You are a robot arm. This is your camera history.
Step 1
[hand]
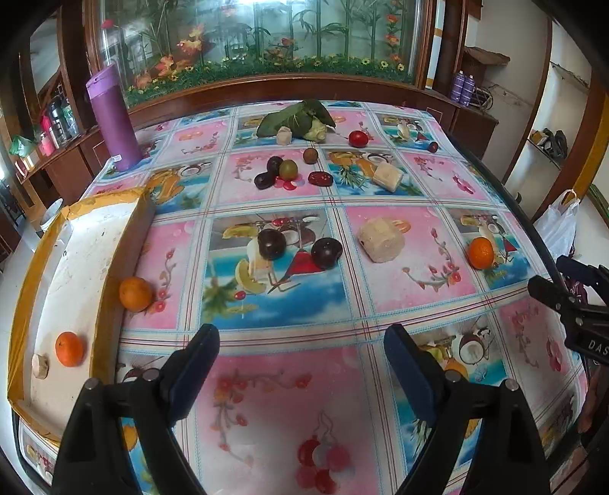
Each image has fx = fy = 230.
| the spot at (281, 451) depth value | 119mm. |
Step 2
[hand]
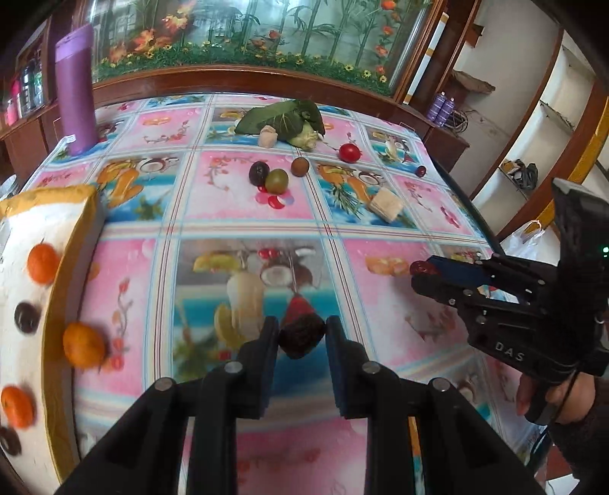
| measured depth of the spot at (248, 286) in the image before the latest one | 197mm. |
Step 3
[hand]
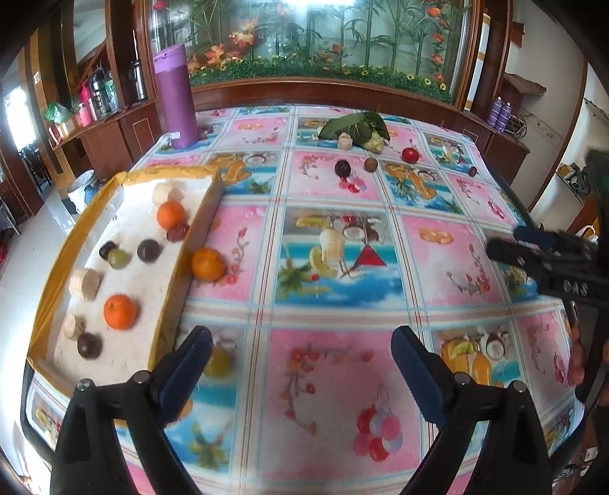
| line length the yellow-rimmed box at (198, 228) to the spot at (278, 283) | 96mm. |
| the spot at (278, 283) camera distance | 215mm. |
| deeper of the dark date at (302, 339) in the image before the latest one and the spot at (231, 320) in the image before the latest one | The spot at (231, 320) in the image before the latest one. |
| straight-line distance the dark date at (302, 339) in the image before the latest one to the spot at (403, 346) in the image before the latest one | 107mm. |
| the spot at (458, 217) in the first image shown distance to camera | 255mm. |
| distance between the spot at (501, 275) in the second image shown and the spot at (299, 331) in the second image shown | 172mm. |
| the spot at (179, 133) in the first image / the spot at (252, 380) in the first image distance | 487mm. |
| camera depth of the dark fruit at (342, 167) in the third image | 305mm. |
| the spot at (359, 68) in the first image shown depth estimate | 905mm. |
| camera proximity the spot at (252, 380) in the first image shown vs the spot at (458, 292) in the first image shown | The spot at (252, 380) in the first image shown. |
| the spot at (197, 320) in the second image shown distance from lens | 145mm. |
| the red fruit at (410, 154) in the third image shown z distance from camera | 350mm. |
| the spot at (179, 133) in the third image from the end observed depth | 394mm. |
